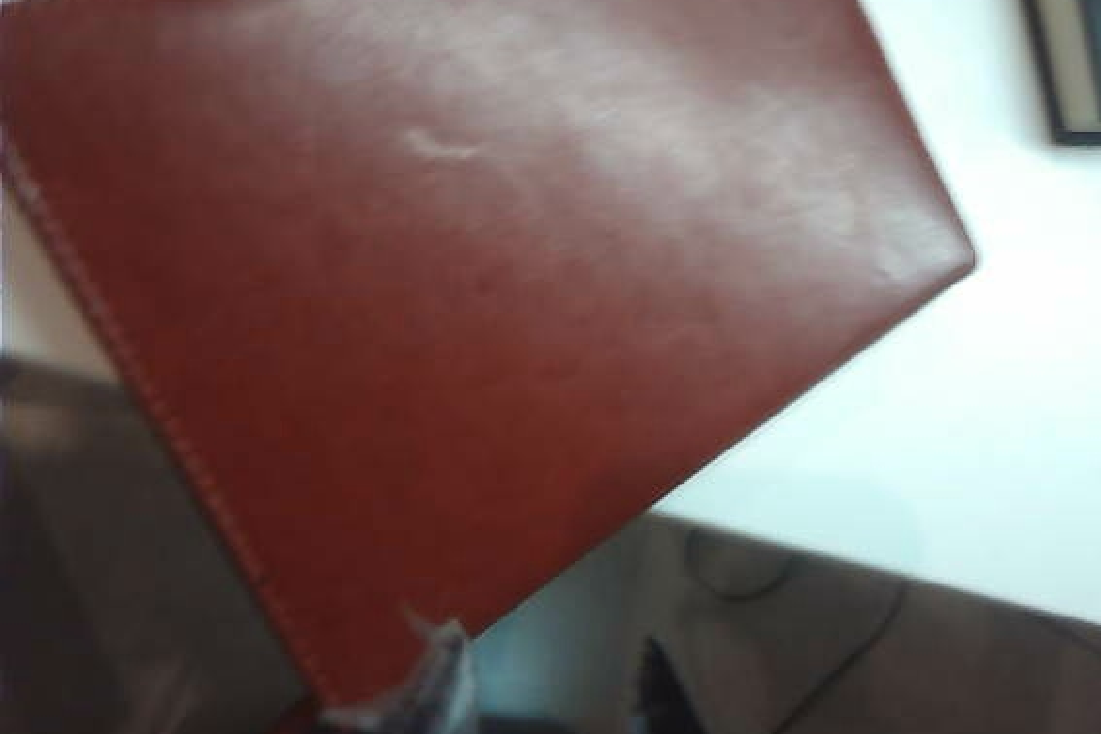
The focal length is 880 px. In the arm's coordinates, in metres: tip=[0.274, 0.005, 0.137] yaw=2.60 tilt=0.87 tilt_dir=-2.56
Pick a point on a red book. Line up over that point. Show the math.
Red book: pixel (468, 235)
Going straight down, the gripper lands at: (373, 609)
Offset right in the picture ≈ 0.011 m
Offset up in the picture ≈ 0.078 m
Picture right, in the arm's axes = (cos(yaw), sin(yaw)) = (cos(2.60), sin(2.60)) = (-0.857, 0.516)
Picture up, in the arm's axes = (-sin(yaw), cos(yaw)) = (-0.516, -0.857)
Move = offset right · picture right + offset up · picture up = 0.011 · (-0.857, 0.516) + 0.078 · (-0.516, -0.857) = (-0.050, -0.061) m
Goal = tip + move = (0.274, 0.005) + (-0.050, -0.061) = (0.224, -0.056) m
Distance to move = √((-0.050)² + (-0.061)²) = 0.079 m
Lined up to begin with (within 0.02 m)? 0.079 ≥ 0.02, so no
